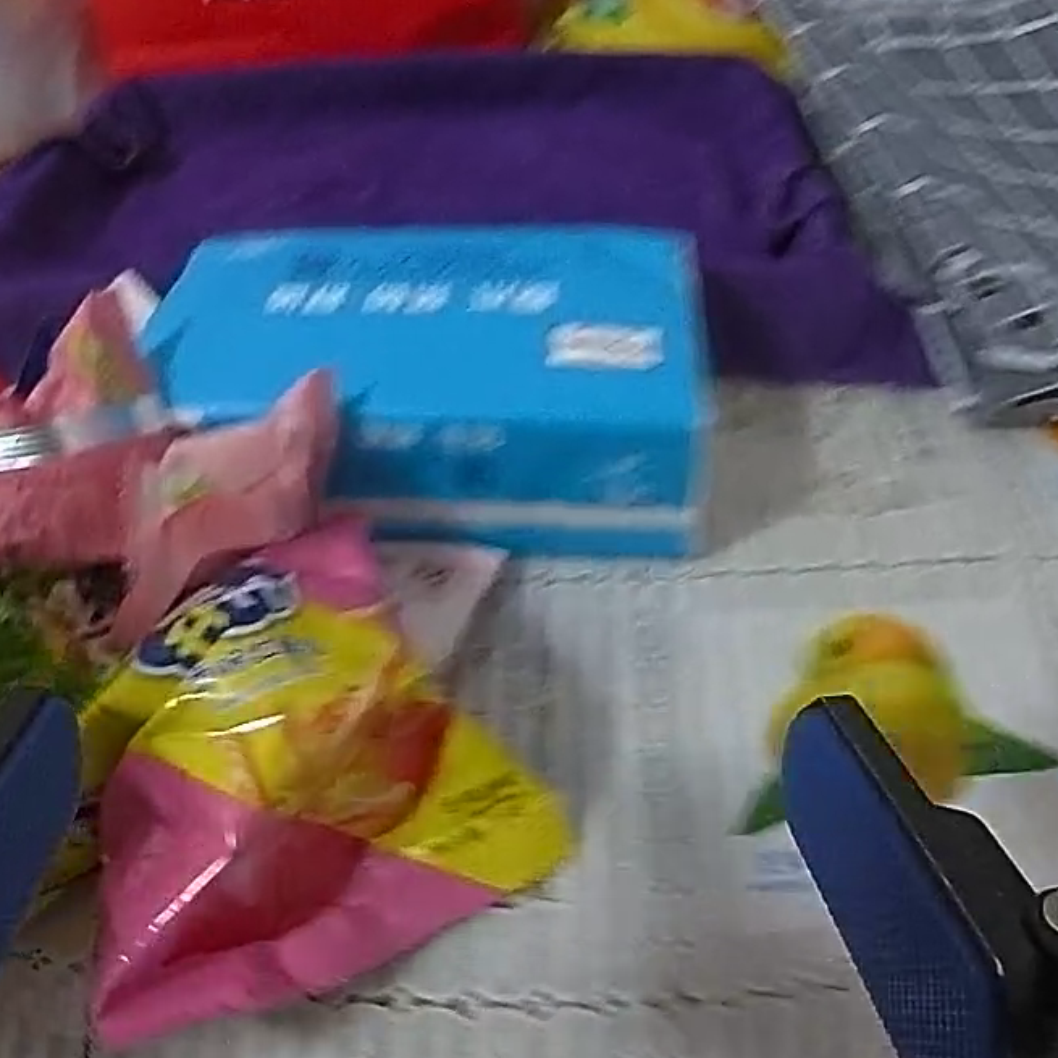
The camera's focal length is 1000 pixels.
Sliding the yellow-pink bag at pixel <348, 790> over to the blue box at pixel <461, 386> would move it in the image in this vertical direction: up.
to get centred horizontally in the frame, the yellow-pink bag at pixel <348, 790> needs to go right.
